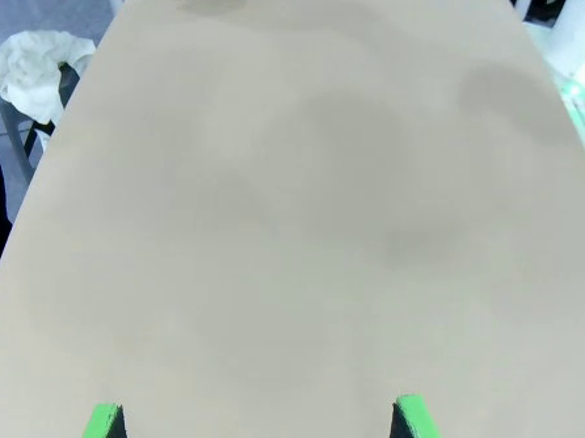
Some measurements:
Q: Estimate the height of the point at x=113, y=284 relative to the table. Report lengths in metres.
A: around 0.000 m
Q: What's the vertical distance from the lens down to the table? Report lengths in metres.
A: around 0.335 m
